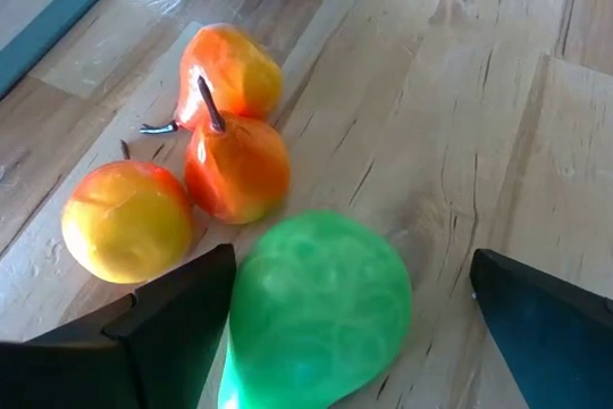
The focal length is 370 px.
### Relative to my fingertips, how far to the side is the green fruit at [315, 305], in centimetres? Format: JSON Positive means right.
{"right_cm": -1.1}

